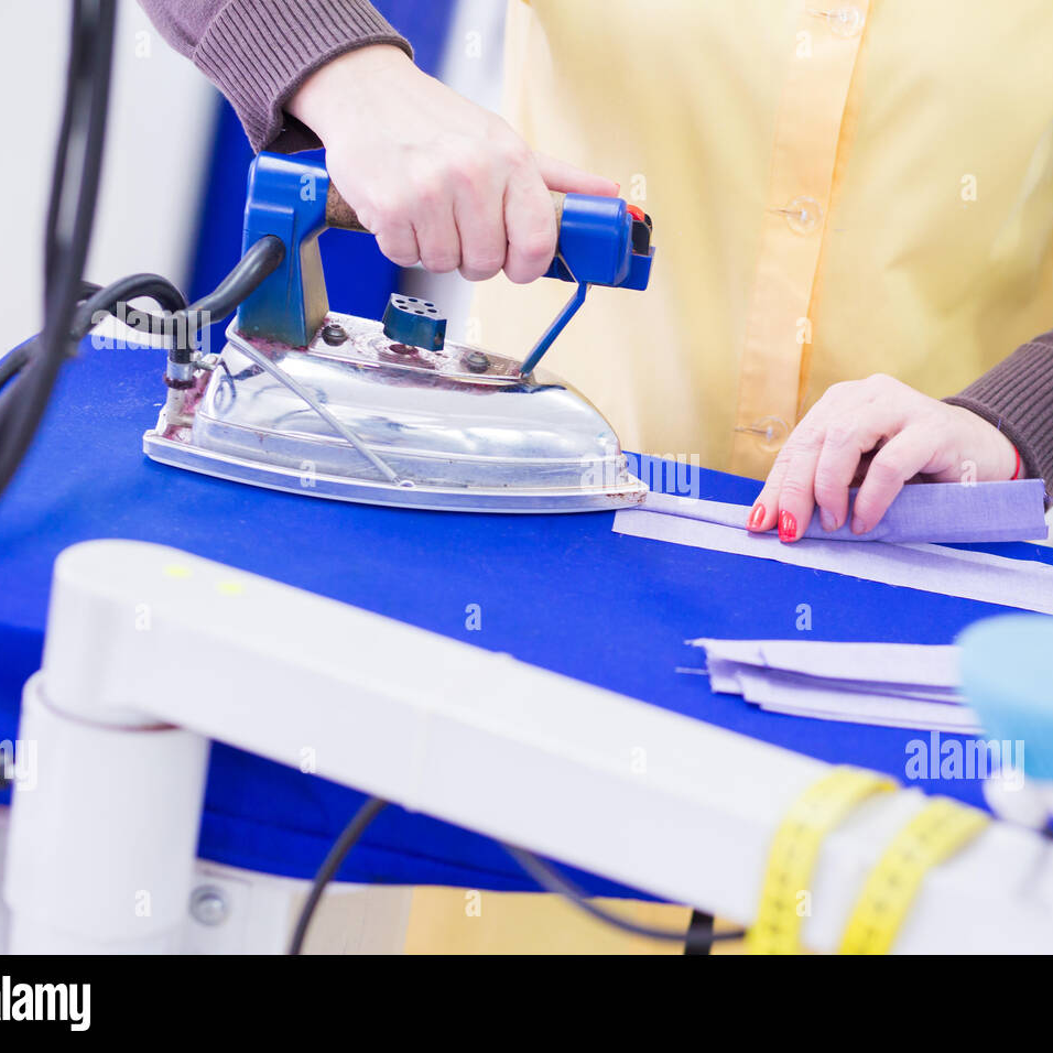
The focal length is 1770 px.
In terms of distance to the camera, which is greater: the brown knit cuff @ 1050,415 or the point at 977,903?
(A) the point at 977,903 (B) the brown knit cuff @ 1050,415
(B)
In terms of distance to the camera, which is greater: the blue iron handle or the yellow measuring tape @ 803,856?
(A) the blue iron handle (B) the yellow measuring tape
(A)
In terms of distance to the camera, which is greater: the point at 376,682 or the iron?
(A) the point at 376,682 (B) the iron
(B)
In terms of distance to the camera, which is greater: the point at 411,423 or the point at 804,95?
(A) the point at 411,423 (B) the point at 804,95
(B)
